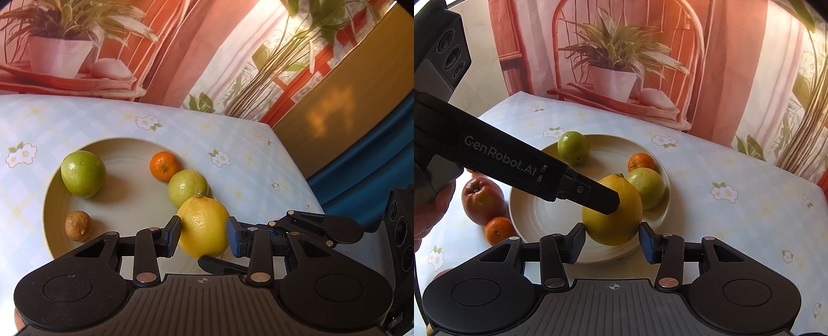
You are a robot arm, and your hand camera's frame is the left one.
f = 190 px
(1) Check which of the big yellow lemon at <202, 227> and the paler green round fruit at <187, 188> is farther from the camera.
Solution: paler green round fruit
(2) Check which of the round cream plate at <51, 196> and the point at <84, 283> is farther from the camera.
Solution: round cream plate at <51, 196>
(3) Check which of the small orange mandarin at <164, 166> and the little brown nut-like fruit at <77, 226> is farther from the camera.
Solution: small orange mandarin
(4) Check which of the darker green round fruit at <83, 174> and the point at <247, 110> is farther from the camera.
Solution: point at <247, 110>
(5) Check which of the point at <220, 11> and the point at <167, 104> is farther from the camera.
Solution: point at <167, 104>
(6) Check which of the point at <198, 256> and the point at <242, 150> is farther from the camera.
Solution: point at <242, 150>
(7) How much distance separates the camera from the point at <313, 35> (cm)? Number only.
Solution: 34.9
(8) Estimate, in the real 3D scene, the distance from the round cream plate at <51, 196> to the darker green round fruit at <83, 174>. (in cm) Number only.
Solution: 4.0
